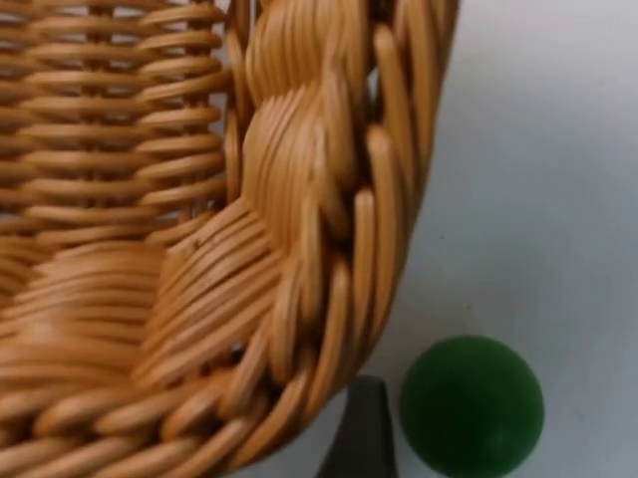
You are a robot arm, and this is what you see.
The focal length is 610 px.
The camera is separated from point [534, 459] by 21 cm.
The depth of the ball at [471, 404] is 18 cm.
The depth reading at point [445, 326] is 21 cm.
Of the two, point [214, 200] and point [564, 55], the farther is point [564, 55].
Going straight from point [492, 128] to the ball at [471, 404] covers 10 cm.
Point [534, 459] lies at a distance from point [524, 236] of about 8 cm.
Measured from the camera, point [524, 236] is 21 cm away.
